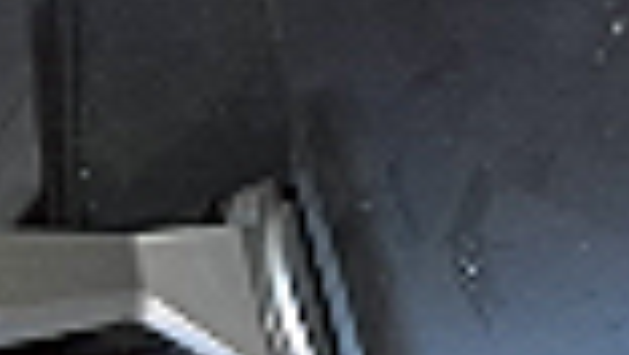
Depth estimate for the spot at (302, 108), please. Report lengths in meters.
That's 0.450 m.
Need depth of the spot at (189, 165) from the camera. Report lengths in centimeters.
Looks like 49.2 cm.
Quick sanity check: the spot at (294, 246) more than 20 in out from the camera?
nope
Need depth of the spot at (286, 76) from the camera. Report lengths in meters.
The spot at (286, 76) sits about 0.458 m away.
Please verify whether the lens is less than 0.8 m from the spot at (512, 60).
yep
